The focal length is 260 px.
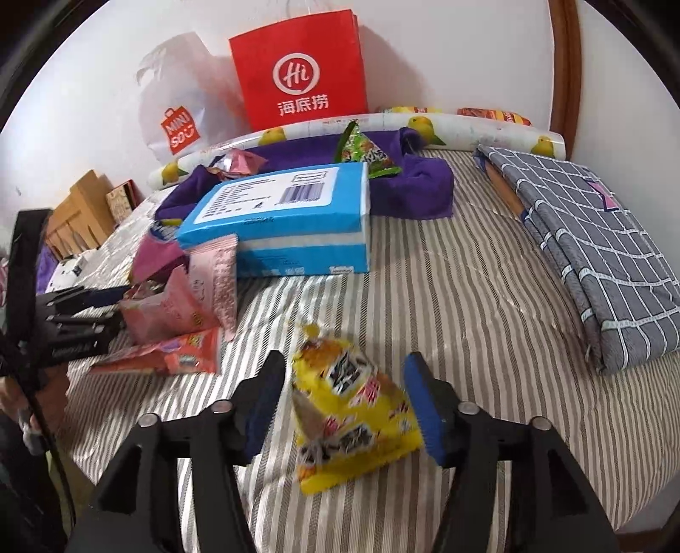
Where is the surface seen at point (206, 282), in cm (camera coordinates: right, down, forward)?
(-10.2, -0.6, 17.4)

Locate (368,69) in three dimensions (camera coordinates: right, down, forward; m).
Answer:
(0.048, -0.459, 0.400)

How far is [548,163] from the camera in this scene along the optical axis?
265mm

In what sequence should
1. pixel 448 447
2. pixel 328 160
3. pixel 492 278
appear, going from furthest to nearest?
pixel 328 160 → pixel 492 278 → pixel 448 447

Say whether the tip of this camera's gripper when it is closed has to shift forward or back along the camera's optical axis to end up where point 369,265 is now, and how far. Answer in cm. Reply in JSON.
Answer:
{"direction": "forward", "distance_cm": 6.5}

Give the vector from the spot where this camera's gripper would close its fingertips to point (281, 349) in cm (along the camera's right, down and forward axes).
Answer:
(-4.2, 0.2, 3.2)

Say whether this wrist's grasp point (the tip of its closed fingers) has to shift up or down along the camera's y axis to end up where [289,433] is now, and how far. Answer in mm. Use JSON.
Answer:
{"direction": "down", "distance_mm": 42}

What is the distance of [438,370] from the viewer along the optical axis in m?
0.14

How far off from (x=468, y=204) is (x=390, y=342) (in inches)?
7.59

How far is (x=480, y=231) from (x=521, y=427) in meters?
0.20

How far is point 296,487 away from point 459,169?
39.8cm

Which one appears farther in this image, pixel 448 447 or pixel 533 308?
pixel 533 308

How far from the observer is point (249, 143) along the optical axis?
0.39 meters

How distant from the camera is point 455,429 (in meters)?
0.07

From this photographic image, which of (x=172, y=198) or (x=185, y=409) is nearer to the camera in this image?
(x=185, y=409)

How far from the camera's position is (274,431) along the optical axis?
12.7cm

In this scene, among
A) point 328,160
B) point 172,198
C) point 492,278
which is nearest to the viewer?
point 492,278

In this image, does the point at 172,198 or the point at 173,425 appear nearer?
the point at 173,425

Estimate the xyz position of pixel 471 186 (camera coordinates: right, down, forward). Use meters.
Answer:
(0.159, -0.130, 0.284)

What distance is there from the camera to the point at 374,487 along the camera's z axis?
4.01 inches

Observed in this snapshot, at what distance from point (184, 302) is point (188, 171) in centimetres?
42.2

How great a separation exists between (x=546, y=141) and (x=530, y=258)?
0.34m

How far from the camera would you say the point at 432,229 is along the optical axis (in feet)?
0.75

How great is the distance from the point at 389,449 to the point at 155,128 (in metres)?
0.67

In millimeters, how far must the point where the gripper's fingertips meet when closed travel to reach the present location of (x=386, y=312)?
54

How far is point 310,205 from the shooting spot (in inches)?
6.56

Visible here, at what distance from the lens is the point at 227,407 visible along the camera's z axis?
0.07m
